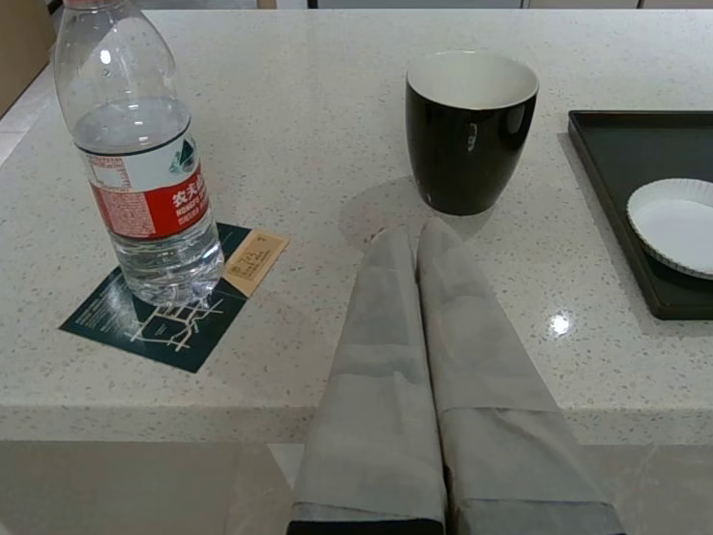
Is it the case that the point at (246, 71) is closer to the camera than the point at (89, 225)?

no

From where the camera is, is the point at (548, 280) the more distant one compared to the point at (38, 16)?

no

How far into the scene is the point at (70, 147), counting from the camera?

~56.1 centimeters

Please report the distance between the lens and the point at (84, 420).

~36.4 centimeters

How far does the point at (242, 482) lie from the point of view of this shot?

~121.8 centimeters

